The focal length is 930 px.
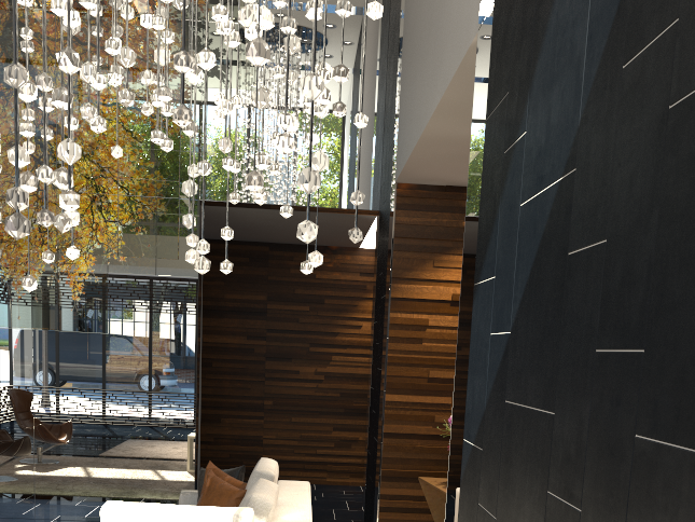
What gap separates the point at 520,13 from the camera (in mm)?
3054

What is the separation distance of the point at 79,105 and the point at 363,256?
15.0ft

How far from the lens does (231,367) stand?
1109cm

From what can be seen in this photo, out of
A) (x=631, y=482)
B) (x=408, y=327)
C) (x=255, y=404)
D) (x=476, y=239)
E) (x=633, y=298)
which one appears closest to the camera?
(x=631, y=482)

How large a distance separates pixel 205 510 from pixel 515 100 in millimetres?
2239

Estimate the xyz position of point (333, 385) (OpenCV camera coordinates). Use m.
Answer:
(-0.17, 1.44, 11.11)

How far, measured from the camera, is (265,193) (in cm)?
262

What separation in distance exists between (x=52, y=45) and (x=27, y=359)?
250 cm

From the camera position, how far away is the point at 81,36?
7458 mm

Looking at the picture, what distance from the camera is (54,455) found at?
8.06m

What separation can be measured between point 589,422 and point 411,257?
506 cm

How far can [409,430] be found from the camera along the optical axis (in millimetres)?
6841

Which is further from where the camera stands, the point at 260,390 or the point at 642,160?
the point at 260,390

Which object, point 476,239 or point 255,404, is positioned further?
point 255,404

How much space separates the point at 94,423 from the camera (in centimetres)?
810

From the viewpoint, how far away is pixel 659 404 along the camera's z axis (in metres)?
1.56

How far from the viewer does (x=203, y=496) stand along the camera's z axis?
5726 mm

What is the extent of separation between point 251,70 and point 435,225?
2.39m

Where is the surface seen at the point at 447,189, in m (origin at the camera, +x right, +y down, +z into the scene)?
(0.71, -0.48, 7.01)

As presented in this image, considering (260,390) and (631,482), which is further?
(260,390)

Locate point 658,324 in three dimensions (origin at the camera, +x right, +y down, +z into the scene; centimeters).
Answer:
(53, 10, 162)

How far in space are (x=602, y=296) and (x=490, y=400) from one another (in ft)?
3.56

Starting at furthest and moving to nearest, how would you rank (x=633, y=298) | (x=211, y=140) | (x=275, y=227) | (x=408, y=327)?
1. (x=275, y=227)
2. (x=211, y=140)
3. (x=408, y=327)
4. (x=633, y=298)
